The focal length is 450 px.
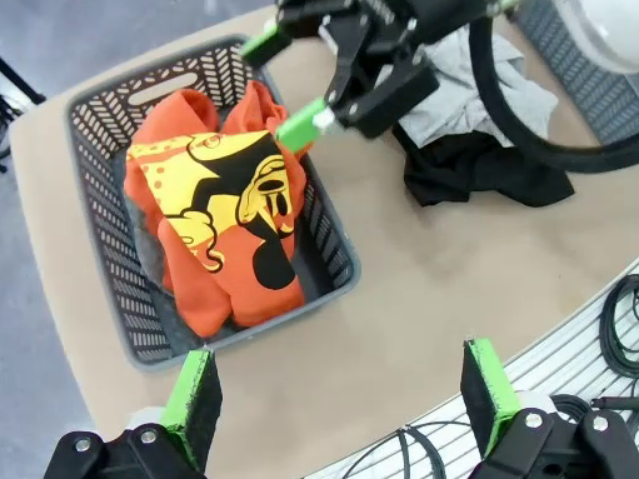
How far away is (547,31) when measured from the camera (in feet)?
1.926

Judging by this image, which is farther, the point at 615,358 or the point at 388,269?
the point at 615,358

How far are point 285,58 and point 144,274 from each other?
347 mm

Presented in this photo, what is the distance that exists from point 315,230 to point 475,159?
0.748 feet

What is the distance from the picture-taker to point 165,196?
1.025 feet

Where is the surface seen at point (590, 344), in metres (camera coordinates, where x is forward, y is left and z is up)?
(0.659, -0.457, -0.183)

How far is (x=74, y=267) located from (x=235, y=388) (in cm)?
24.8

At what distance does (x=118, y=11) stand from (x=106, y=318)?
169.8 centimetres

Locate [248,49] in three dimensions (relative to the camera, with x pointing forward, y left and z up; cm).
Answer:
(31.3, 5.3, 14.0)

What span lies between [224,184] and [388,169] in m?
0.289

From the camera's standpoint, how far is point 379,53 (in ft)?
0.824

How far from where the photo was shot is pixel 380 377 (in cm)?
49.7

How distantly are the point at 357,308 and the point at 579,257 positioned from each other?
31.6 cm

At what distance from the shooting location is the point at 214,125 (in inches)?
19.65

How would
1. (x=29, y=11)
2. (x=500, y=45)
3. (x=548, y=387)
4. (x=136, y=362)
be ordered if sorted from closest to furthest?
(x=136, y=362), (x=500, y=45), (x=548, y=387), (x=29, y=11)

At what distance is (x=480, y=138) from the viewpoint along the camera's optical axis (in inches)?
21.19

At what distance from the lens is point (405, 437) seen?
61.2 centimetres

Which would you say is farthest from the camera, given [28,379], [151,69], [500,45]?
[28,379]

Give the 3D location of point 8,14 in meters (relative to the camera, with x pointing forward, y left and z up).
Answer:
(1.646, 1.534, 1.076)

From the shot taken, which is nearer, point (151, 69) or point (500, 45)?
point (151, 69)

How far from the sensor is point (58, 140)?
54.9cm

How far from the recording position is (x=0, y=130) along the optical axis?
1.501 metres
